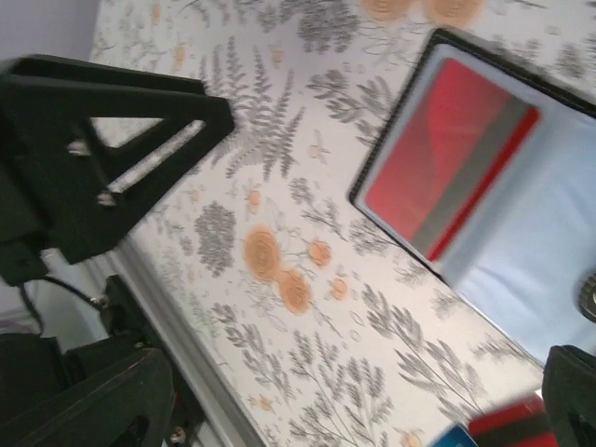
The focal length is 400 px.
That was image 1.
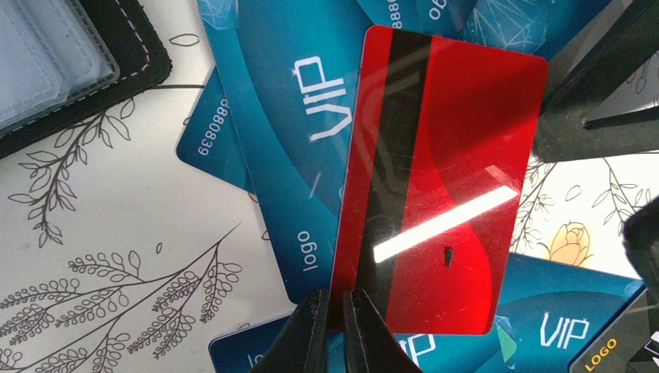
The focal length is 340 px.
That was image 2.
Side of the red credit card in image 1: right.
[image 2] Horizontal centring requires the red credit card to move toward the left.
